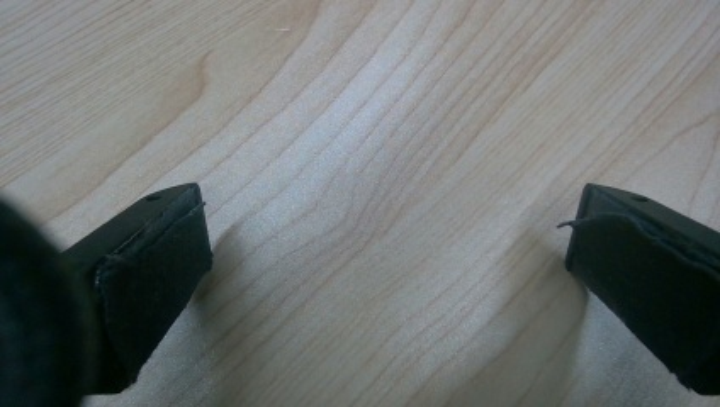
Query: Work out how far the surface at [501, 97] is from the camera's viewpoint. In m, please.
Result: Somewhere near 0.117 m.
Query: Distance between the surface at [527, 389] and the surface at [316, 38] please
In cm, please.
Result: That's roughly 12.1 cm.
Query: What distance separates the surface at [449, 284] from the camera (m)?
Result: Roughly 0.093 m from the viewpoint.
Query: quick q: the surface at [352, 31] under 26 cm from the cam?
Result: yes
